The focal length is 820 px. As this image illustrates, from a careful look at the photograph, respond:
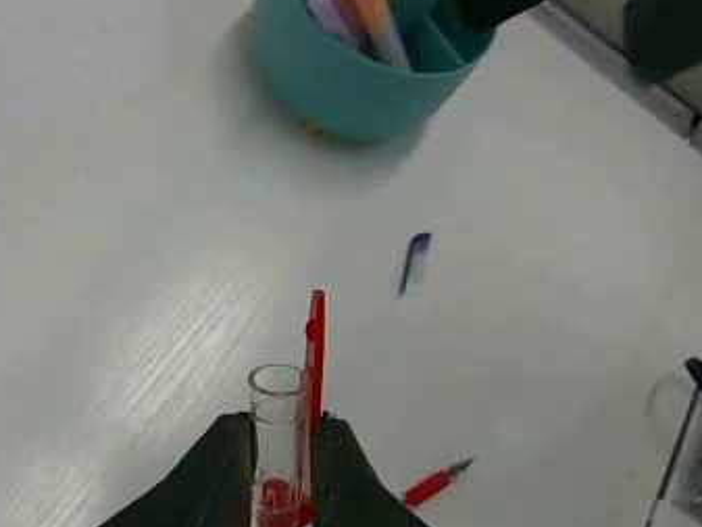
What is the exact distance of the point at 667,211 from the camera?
0.669 meters

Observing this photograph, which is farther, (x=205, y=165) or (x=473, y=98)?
(x=473, y=98)

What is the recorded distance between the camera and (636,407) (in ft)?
1.880

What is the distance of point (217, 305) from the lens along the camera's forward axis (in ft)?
1.594

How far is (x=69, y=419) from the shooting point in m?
0.425

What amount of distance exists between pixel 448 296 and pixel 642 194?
0.215 meters

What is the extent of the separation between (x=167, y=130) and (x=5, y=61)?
10.5 centimetres

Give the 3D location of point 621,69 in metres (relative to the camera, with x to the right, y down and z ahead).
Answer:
(0.235, -0.167, 0.738)

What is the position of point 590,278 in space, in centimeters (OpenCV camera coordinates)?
(17.5, 1.2, 60.8)

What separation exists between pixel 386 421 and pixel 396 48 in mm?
224

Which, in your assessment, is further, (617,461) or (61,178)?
(617,461)

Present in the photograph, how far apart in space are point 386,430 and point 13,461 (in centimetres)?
21.4

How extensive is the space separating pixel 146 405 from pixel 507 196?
30.8 centimetres

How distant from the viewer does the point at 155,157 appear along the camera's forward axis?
1.680 feet

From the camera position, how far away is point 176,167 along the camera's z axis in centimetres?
51.5

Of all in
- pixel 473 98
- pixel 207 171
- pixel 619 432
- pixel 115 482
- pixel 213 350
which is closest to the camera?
pixel 115 482

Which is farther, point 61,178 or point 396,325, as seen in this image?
point 396,325

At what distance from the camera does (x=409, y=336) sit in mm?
528

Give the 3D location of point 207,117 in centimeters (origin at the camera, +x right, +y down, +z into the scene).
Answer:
(-9.4, -9.4, 54.0)

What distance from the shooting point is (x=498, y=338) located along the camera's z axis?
553 mm

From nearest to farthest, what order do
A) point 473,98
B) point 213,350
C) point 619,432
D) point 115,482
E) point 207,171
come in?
point 115,482 < point 213,350 < point 207,171 < point 619,432 < point 473,98

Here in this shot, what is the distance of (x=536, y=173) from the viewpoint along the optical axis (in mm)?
630

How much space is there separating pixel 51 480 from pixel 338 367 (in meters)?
0.180
